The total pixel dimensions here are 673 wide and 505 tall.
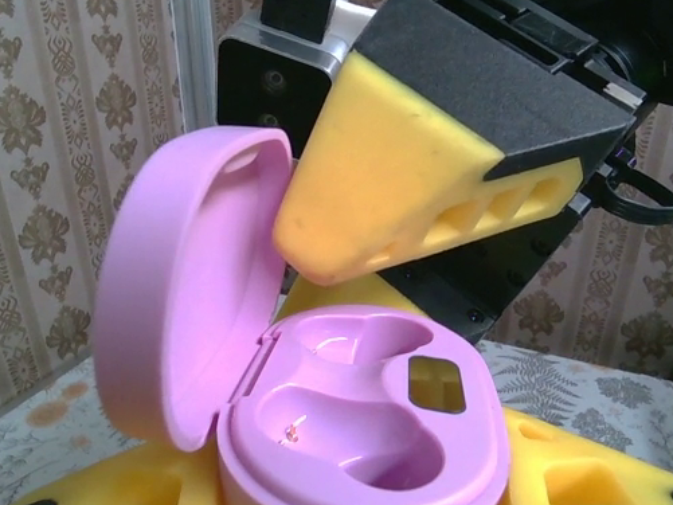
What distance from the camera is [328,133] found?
0.093 metres

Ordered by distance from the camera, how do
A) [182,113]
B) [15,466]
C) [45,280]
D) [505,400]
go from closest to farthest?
[15,466] → [505,400] → [45,280] → [182,113]

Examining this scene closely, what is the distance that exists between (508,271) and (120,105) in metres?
0.668

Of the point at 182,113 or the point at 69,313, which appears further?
the point at 182,113

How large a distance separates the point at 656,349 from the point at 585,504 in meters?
0.731

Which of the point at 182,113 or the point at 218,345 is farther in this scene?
the point at 182,113

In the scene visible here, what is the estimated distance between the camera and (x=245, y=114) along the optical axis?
189 millimetres

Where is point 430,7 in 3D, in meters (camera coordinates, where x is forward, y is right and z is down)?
(0.109, 0.020, -0.052)

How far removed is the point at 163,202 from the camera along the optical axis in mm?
54

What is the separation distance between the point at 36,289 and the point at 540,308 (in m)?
0.652

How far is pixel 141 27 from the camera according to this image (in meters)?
0.708

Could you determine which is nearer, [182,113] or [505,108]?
[505,108]

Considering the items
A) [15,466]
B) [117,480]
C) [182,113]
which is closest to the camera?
[117,480]

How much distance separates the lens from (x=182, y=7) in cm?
75.0

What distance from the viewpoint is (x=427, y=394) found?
76mm

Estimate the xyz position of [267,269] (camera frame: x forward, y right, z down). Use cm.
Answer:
(10.5, -1.4, 0.3)

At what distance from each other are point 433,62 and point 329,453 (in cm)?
7.0

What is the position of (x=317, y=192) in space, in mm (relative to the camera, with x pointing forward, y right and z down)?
(93, -3, -11)

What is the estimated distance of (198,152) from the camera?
0.204 feet

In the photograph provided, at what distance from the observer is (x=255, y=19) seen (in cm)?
17.6

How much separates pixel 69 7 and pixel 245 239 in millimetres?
651

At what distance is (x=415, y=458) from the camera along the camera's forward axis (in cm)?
6.9

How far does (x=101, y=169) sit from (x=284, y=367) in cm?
69.1
